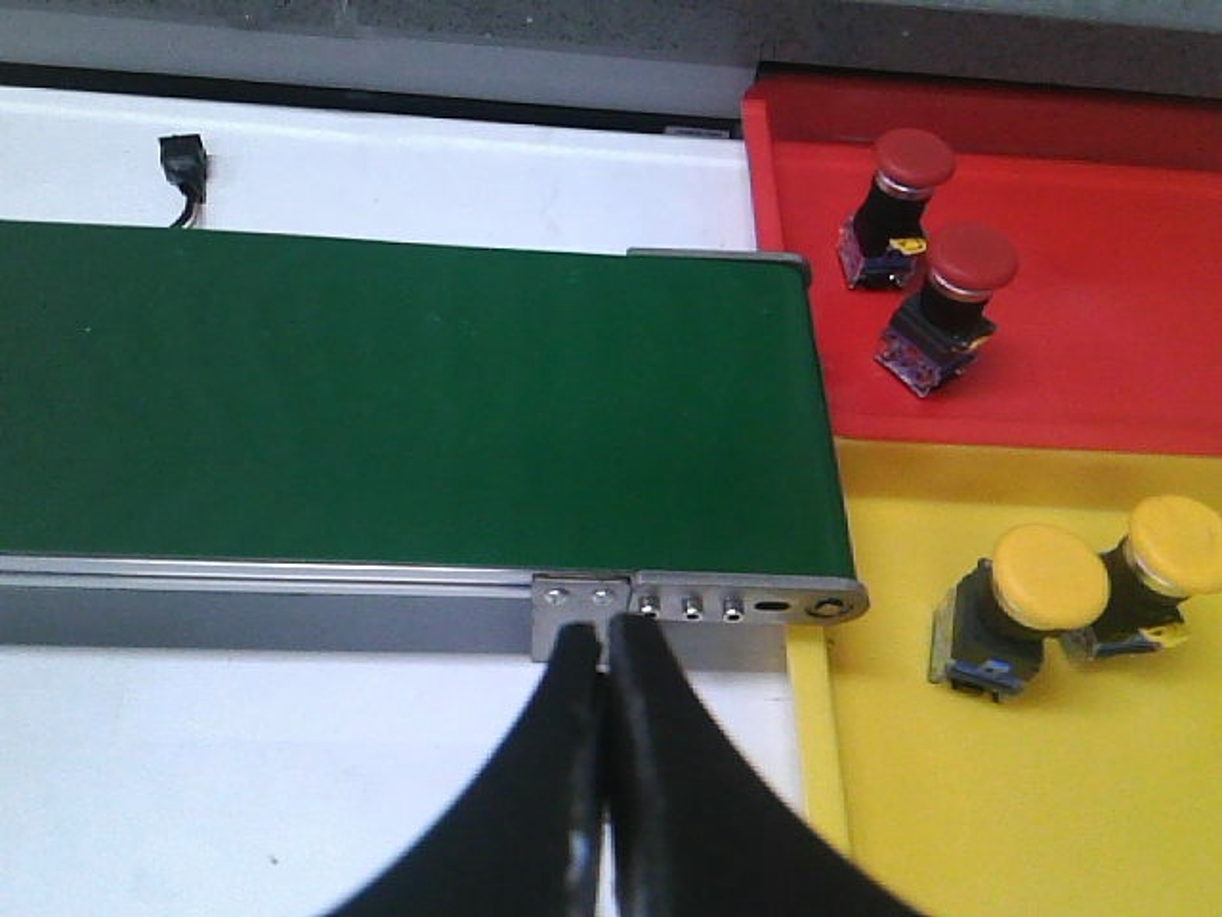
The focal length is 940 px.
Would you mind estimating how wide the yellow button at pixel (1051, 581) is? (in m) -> 0.036 meters
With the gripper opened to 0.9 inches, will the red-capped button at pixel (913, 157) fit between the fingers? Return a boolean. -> false
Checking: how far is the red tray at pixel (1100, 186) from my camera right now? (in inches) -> 21.9 inches
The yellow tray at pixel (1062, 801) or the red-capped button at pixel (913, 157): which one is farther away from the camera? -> the red-capped button
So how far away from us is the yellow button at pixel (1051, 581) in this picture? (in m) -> 0.310 meters
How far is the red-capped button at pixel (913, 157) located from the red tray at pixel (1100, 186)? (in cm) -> 19.1 centimeters
